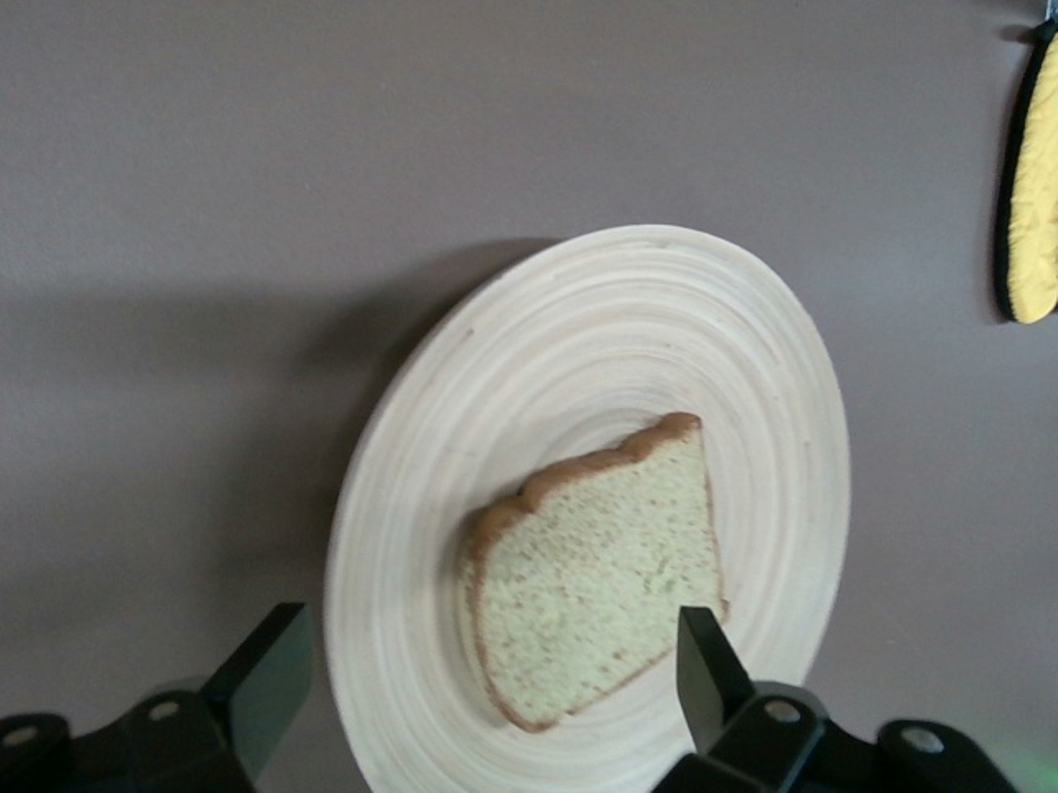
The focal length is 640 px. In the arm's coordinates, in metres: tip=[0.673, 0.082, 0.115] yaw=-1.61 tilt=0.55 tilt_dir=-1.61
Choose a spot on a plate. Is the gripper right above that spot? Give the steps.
Plate: pixel (495, 380)
Spot straight below the gripper: (386, 557)
Offset right in the picture ≈ 0.049 m
Offset up in the picture ≈ 0.063 m
Picture right, in the arm's axes = (cos(yaw), sin(yaw)) = (cos(-1.61), sin(-1.61)) = (-0.039, -0.999)
Picture up, in the arm's axes = (-sin(yaw), cos(yaw)) = (0.999, -0.039)
Move = offset right * picture right + offset up * picture up = 0.049 * (-0.039, -0.999) + 0.063 * (0.999, -0.039) = (0.061, -0.051) m
New position = tip + move = (0.673, 0.082) + (0.061, -0.051) = (0.734, 0.031) m
Length of the move = sqrt(0.061^2 + (-0.051)^2) = 0.080 m
Lined up (within 0.02 m)? 0.080 >= 0.02, so no
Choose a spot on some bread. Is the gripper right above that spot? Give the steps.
Bread: pixel (605, 587)
Spot straight below the gripper: (386, 557)
Offset right in the picture ≈ 0.104 m
Offset up in the picture ≈ -0.035 m
Picture right, in the arm's axes = (cos(yaw), sin(yaw)) = (cos(-1.61), sin(-1.61)) = (-0.039, -0.999)
Picture up, in the arm's axes = (-sin(yaw), cos(yaw)) = (0.999, -0.039)
Move = offset right * picture right + offset up * picture up = 0.104 * (-0.039, -0.999) + (-0.035) * (0.999, -0.039) = (-0.039, -0.103) m
New position = tip + move = (0.673, 0.082) + (-0.039, -0.103) = (0.634, -0.021) m
Length of the move = sqrt((-0.039)^2 + (-0.103)^2) = 0.110 m
Lined up (within 0.02 m)? 0.110 >= 0.02, so no
